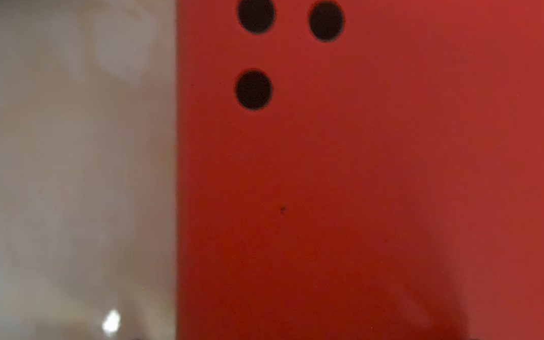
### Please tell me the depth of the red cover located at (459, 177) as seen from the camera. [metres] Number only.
0.091

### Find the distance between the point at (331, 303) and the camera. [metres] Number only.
0.093

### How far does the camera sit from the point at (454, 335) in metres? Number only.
0.098

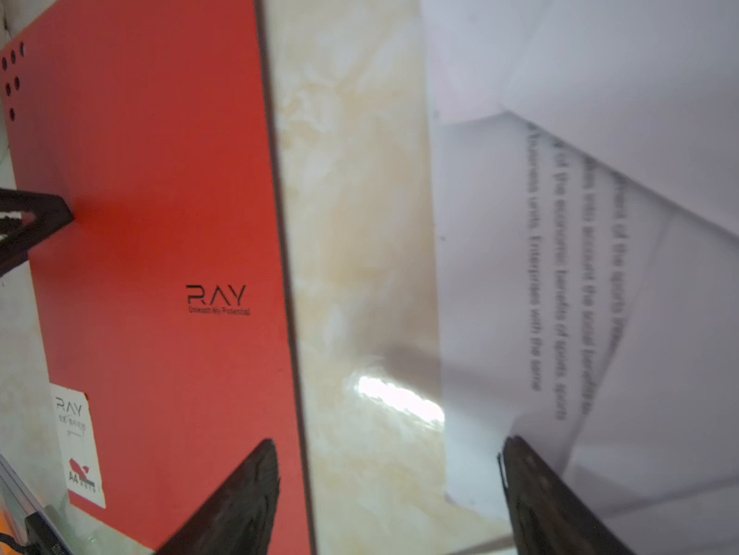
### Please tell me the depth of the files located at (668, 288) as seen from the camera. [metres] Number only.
0.070

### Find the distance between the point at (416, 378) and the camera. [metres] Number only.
0.108

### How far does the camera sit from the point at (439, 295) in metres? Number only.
0.099

